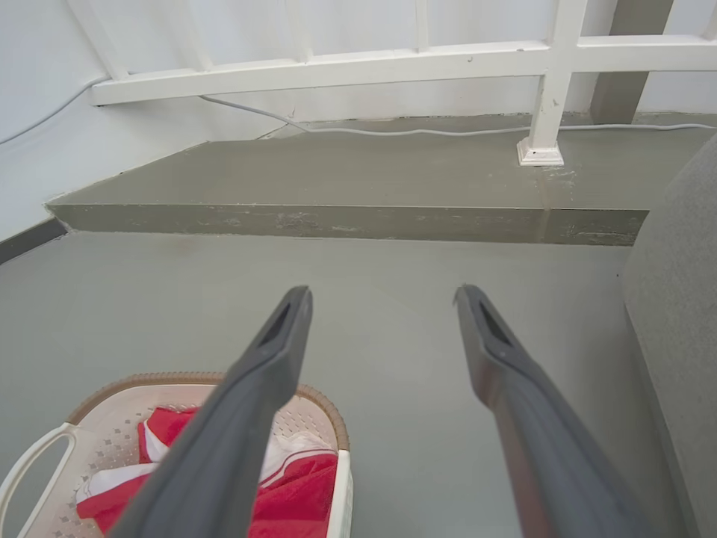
true distance the surface at column 254, row 140 to the raised concrete step at column 340, row 217: 37 cm
more distant of the basket at column 109, row 418 / the surface at column 580, row 116: The surface at column 580, row 116
dist the basket at column 109, row 418 to the white railing post at column 545, row 112: 72 cm
